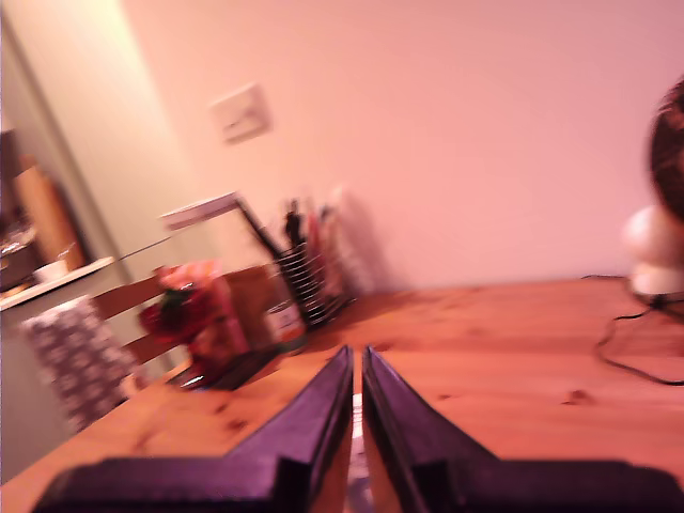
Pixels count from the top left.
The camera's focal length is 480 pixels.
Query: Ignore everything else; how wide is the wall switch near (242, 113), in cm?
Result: 9.8 centimeters
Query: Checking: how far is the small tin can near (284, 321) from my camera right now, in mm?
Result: 838 millimeters
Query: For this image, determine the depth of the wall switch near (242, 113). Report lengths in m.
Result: 1.023 meters
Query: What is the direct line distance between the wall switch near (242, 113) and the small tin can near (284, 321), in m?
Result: 0.466 meters
